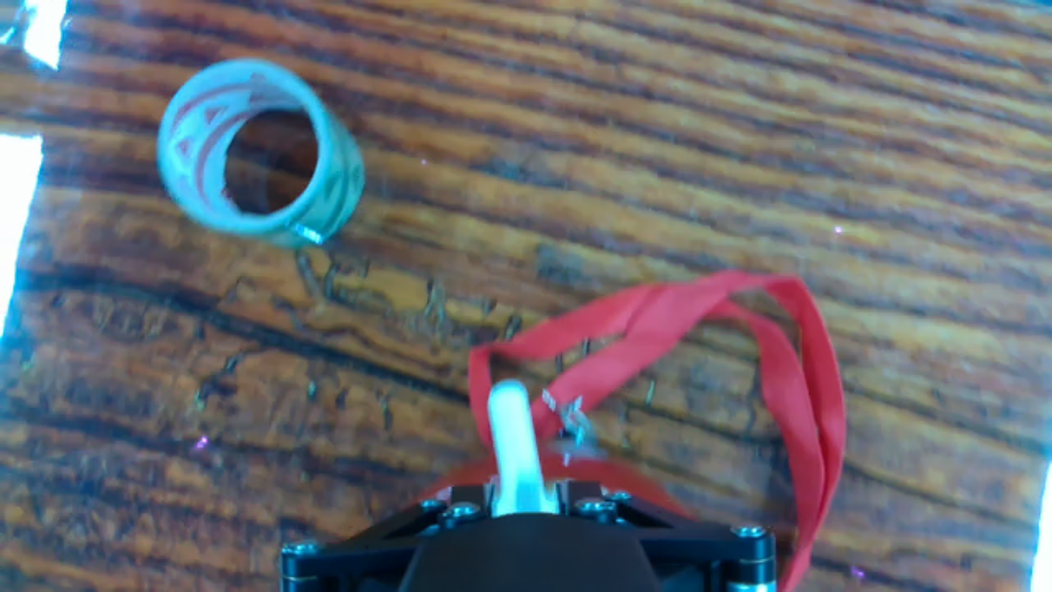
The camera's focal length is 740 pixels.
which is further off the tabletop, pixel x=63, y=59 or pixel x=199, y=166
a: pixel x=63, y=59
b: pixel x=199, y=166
b
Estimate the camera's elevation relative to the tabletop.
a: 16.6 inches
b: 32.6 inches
a
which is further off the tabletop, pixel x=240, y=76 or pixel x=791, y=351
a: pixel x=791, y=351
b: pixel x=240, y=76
b
